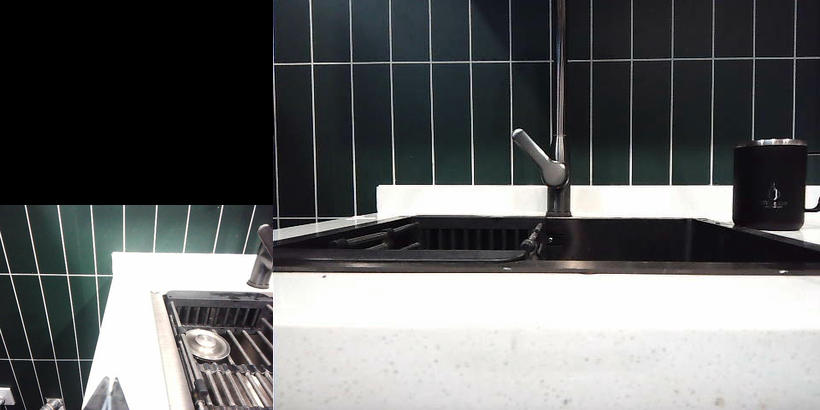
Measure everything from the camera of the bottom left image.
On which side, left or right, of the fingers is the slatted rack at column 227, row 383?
I'd say right.

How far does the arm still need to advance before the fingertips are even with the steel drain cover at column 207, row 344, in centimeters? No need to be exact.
23 cm.

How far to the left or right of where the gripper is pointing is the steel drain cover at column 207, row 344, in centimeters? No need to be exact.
Something like 14 cm right.

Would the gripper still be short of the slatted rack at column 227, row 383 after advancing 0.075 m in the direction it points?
yep

